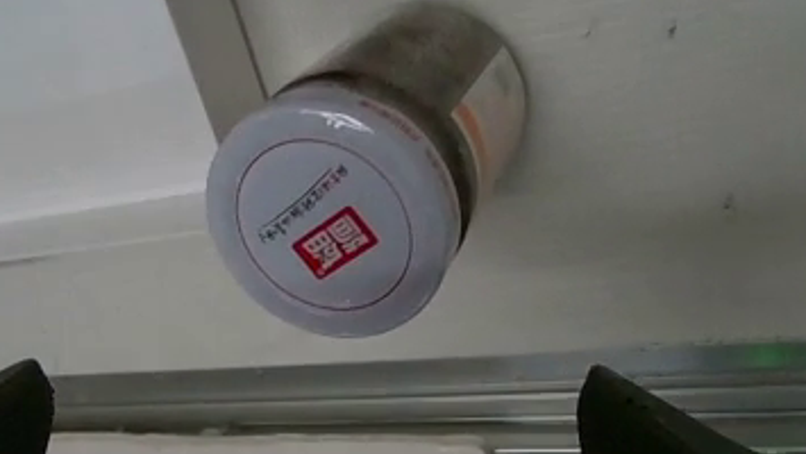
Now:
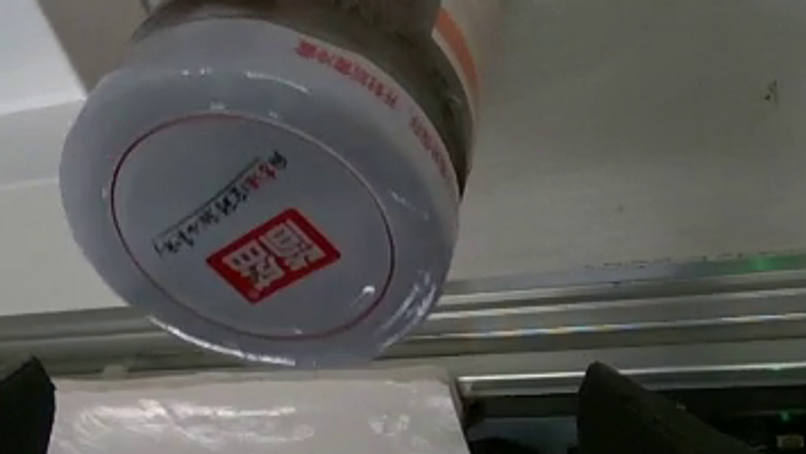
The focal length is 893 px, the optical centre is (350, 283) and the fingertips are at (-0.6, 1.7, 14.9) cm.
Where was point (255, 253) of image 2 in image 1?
[323, 239]
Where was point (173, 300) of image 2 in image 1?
[268, 278]
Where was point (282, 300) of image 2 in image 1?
[339, 277]
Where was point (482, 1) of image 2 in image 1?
[498, 112]
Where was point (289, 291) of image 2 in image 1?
[343, 269]
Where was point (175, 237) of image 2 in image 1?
[274, 227]
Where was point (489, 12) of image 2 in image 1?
[503, 119]
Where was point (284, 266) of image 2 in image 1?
[342, 250]
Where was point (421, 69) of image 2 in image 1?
[439, 129]
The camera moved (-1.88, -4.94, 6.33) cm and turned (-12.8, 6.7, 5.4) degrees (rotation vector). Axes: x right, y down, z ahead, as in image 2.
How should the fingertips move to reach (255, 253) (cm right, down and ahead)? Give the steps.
Same point in image 1: (323, 239)
Lens distortion: small
Corrected for the turn = (323, 239) rotated by (12.8, -6.7, -5.4) degrees = (200, 40)
Disparity in y = 40 - 253 = -213 px
Pixels from centre = 40 - 283 = -243 px
Depth = (focal length · move down - pixels from centre · move ahead) / disparity = (893 · (-4.94) - (-243) · 6.33) / (-213) = (-4411.42 - (-1538.19)) / (-213) = -2873.23 / (-213) = 13.5 cm
Right of the camera = (x - centre x) · depth / focal length = (255 - 350) · 13.5 / 893 = -1.4 cm
Down from the camera = (y - centre y) · depth / focal length = (253 - 283) · 13.5 / 893 = -0.5 cm
From the fingertips = (right, down, depth) - fingertips = (-1.4, -0.5, 13.5) - (-0.6, 1.7, 14.9) = (-0.8, -2.2, -1.4) cm
Would the fingertips close on that exact spot? no
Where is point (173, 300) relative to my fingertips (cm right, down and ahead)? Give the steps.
Same point in image 1: (268, 278)
Lens distortion: small
Corrected for the turn = (268, 278) rotated by (12.8, -6.7, -5.4) degrees = (147, 86)
Disparity in y = 86 - 300 = -214 px
Pixels from centre = 86 - 283 = -197 px
Depth = (focal length · move down - pixels from centre · move ahead) / disparity = (893 · (-4.94) - (-197) · 6.33) / (-214) = (-4411.42 - (-1247.01)) / (-214) = -3164.41 / (-214) = 14.8 cm
Right of the camera = (x - centre x) · depth / focal length = (173 - 350) · 14.8 / 893 = -2.9 cm
Down from the camera = (y - centre y) · depth / focal length = (300 - 283) · 14.8 / 893 = 0.3 cm
From the fingertips = (right, down, depth) - fingertips = (-2.9, 0.3, 14.8) - (-0.6, 1.7, 14.9) = (-2.3, -1.4, -0.1) cm
Would the fingertips close on that exact spot? maybe
